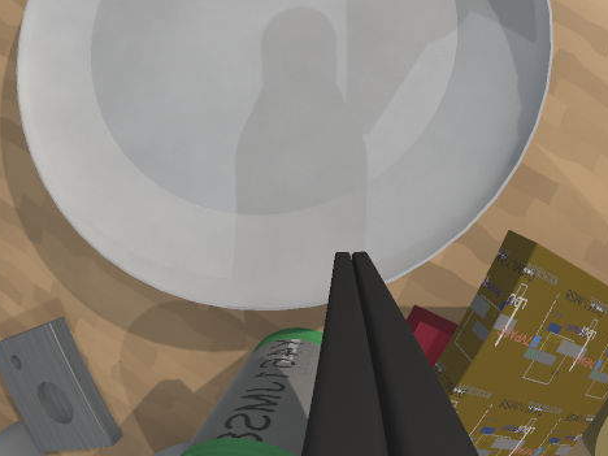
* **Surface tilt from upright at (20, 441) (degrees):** 0
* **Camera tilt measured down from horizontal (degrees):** 79
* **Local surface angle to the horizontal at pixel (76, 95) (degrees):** 21
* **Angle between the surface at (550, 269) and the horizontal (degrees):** 18
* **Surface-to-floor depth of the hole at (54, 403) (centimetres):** 0.8
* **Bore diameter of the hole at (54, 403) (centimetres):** 3.1
